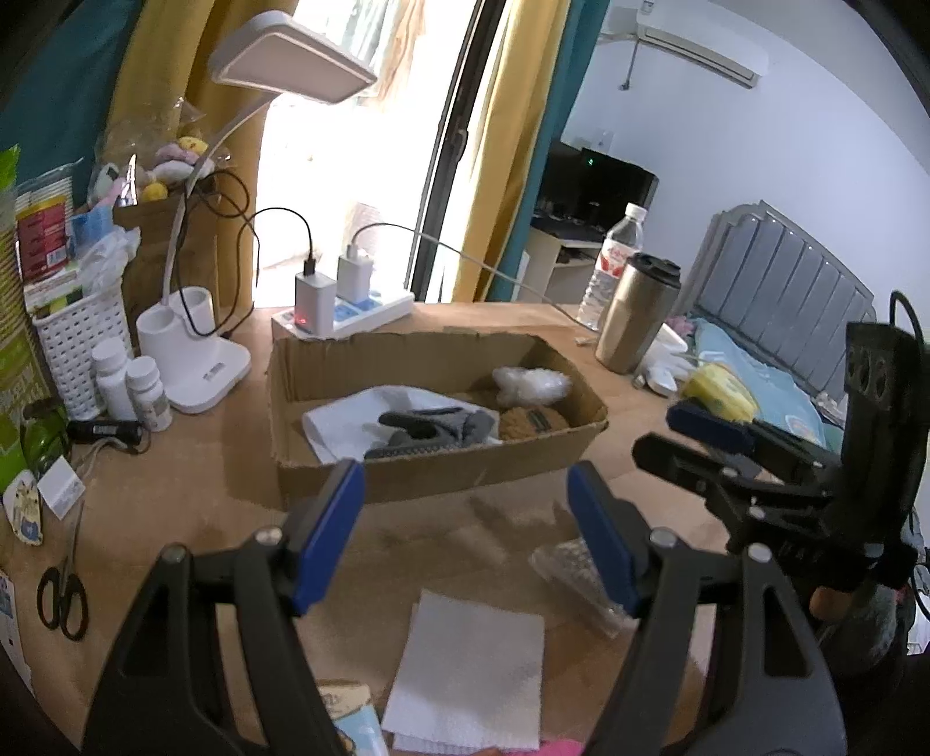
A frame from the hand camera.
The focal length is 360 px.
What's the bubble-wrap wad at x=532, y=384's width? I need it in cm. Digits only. 3.4
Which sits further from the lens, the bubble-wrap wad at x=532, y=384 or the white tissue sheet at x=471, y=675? bubble-wrap wad
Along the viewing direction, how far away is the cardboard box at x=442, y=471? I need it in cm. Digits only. 23.3
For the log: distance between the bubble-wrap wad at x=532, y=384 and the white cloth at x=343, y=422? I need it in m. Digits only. 0.163
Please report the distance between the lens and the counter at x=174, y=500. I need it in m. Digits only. 0.186
